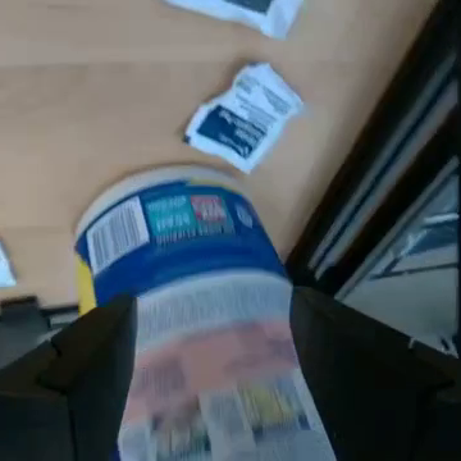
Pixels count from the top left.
<question>Work out how far the gripper fingertips are from the blue-labelled tub seen at (170, 237).</question>
<answer>Around 7.2 cm</answer>
